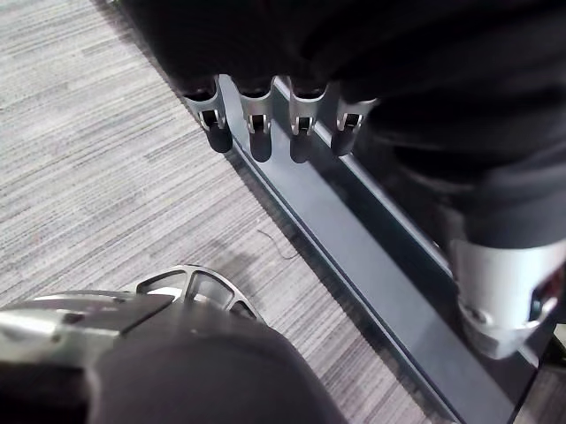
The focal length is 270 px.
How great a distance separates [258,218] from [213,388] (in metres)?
0.53

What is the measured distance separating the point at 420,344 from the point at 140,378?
0.50 m

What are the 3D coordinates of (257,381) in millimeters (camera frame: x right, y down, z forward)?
(-16, 75, 126)

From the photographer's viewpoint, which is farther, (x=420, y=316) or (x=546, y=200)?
(x=420, y=316)

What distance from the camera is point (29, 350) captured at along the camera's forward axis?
124 millimetres

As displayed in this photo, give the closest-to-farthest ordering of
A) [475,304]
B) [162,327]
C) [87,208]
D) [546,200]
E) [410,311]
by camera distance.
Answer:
[546,200] < [475,304] < [162,327] < [410,311] < [87,208]

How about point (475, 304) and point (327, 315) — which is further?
point (327, 315)

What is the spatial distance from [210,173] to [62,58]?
0.43 m

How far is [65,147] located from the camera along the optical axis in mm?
566

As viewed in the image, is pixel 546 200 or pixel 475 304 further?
pixel 475 304

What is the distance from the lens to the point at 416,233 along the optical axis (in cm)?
55.2

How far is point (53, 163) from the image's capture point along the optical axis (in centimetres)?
55.2

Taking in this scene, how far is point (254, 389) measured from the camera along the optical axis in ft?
0.40

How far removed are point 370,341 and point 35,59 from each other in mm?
988

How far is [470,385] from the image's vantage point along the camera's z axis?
47.9cm

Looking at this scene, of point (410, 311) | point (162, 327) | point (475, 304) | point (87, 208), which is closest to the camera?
point (475, 304)

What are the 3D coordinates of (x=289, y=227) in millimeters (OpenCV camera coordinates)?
(-5, 18, 642)

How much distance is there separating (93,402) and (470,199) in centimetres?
13.7

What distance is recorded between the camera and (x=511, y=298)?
86 mm

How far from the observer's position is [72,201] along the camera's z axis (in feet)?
1.78

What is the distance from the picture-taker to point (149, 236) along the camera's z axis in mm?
562

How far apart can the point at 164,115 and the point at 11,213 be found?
356 millimetres

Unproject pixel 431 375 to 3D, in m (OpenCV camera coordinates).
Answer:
(0.242, 0.271, 0.471)
